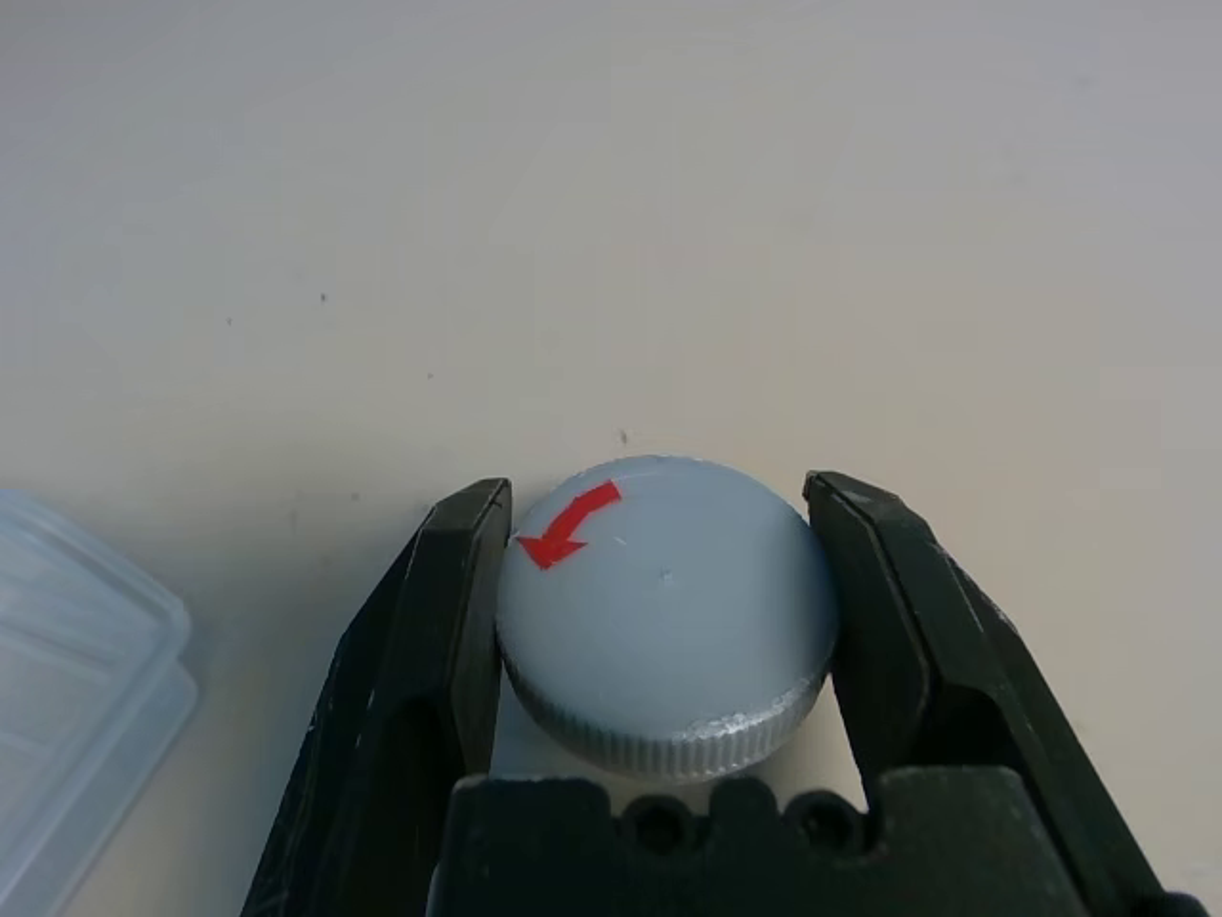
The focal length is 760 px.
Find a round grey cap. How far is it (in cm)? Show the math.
Position in the image: (669, 606)
Endpoints: (501, 585), (831, 651)
Apparent size = sqrt((831 - 501)^2 + (651 - 585)^2) = 337 px
Actual size: about 4.8 cm
Depth = focal length * actual size / apparent size = 760 * 4.8 / 337 = 10.8 cm
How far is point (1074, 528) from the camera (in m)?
0.140
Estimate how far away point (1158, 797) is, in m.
0.117
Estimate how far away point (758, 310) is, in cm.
18.0
